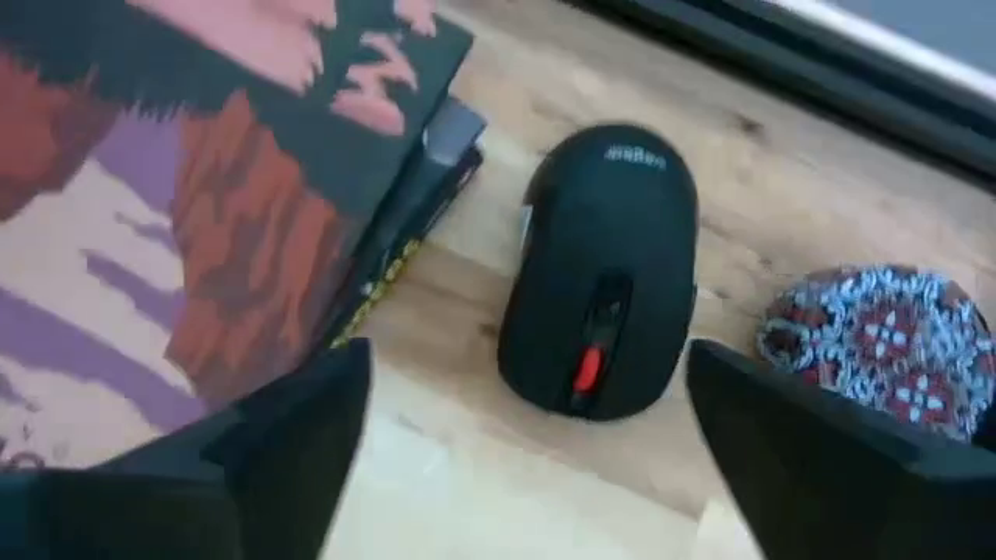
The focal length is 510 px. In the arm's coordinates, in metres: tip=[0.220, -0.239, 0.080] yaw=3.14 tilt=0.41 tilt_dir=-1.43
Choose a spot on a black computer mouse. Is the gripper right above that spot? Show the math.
Black computer mouse: pixel (596, 321)
Spot straight below the gripper: (540, 344)
Offset right in the picture ≈ 0.018 m
Offset up in the picture ≈ 0.008 m
Picture right, in the arm's axes = (cos(yaw), sin(yaw)) = (cos(3.14), sin(3.14)) = (-1.000, 0.002)
Picture up, in the arm's axes = (-sin(yaw), cos(yaw)) = (-0.002, -1.000)
Move = offset right × picture right + offset up × picture up = 0.018 × (-1.000, 0.002) + 0.008 × (-0.002, -1.000) = (-0.018, -0.008) m
New position = tip + move = (0.220, -0.239) + (-0.018, -0.008) = (0.202, -0.247) m
Distance to move = √((-0.018)² + (-0.008)²) = 0.01970 m
Lined up (within 0.02 m)? 0.01970 < 0.02, so yes
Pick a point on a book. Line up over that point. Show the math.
Book: pixel (215, 119)
Spot straight below the gripper: (540, 344)
Offset right in the picture ≈ -0.103 m
Offset up in the picture ≈ 0.072 m
Picture right, in the arm's axes = (cos(yaw), sin(yaw)) = (cos(3.14), sin(3.14)) = (-1.000, 0.002)
Picture up, in the arm's axes = (-sin(yaw), cos(yaw)) = (-0.002, -1.000)
Move = offset right × picture right + offset up × picture up = -0.103 × (-1.000, 0.002) + 0.072 × (-0.002, -1.000) = (0.103, -0.072) m
New position = tip + move = (0.220, -0.239) + (0.103, -0.072) = (0.323, -0.311) m
Distance to move = √(0.103² + (-0.072)²) = 0.126 m
Lined up to begin with (within 0.02 m)? 0.126 ≥ 0.02, so no
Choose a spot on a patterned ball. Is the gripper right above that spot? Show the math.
Patterned ball: pixel (873, 329)
Spot straight below the gripper: (540, 344)
Offset right in the picture ≈ 0.101 m
Offset up in the picture ≈ 0.006 m
Picture right, in the arm's axes = (cos(yaw), sin(yaw)) = (cos(3.14), sin(3.14)) = (-1.000, 0.002)
Picture up, in the arm's axes = (-sin(yaw), cos(yaw)) = (-0.002, -1.000)
Move = offset right × picture right + offset up × picture up = 0.101 × (-1.000, 0.002) + 0.006 × (-0.002, -1.000) = (-0.101, -0.006) m
New position = tip + move = (0.220, -0.239) + (-0.101, -0.006) = (0.119, -0.245) m
Distance to move = √((-0.101)² + (-0.006)²) = 0.101 m
Lined up (within 0.02 m)? 0.101 ≥ 0.02, so no
